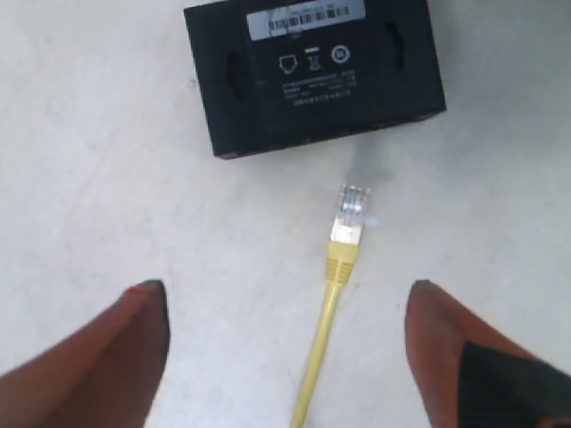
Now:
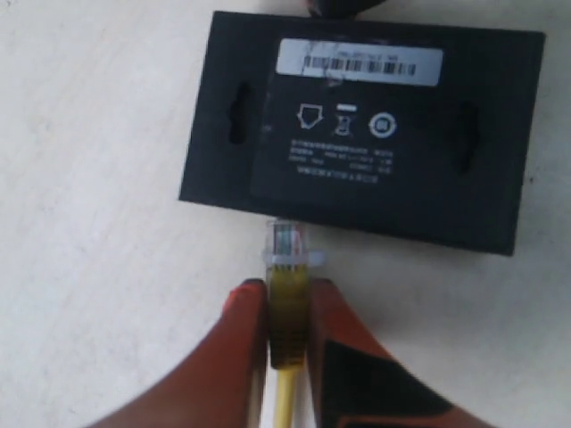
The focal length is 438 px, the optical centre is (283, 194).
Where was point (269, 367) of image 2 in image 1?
on the gripper
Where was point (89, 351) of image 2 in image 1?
[108, 227]
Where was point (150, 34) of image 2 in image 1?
out of view
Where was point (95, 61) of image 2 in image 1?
out of view
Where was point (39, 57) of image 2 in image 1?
out of view
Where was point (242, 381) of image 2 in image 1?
on the gripper
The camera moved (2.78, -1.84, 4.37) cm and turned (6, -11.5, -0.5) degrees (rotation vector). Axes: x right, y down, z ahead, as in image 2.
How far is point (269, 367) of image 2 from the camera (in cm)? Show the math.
In image 1: it moves with the camera, so can't triangulate
Depth by eye ~ 7.6 cm
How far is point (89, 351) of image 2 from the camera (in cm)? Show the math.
In image 1: (108, 227)
Lens distortion: small
With the camera's turn undone = (108, 227) rotated by (-6, 11.5, 0.5) degrees = (202, 269)
Parallax in x = 202 - 89 = 113 px
Pixels from centre = 202 - 283 = -81 px
Depth = (focal length * move right - pixels from centre * move ahead) / parallax = (438 * 2.78 - (-81) * 4.37) / 113 = (1217.64 - (-353.97)) / 113 = 1571.61 / 113 = 13.9 cm
